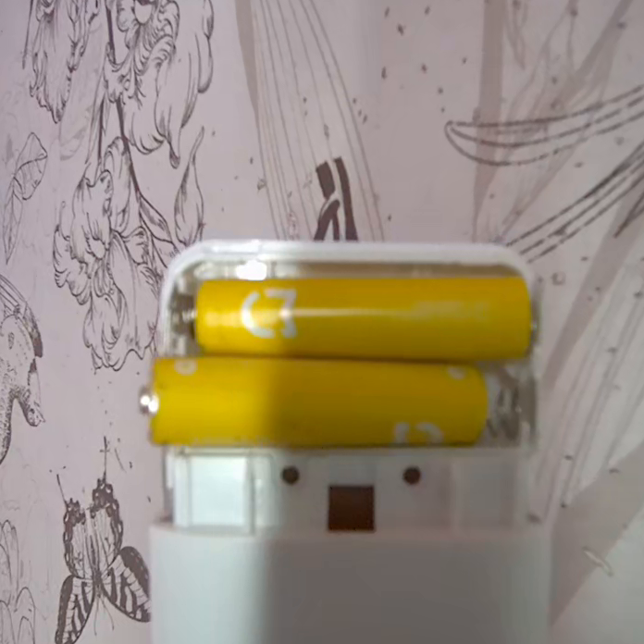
Relative to the camera, the yellow battery near (x=377, y=319) sits at a depth of 3.1in.
Lengthwise, the yellow battery near (x=377, y=319) comes in at around 1.7in.
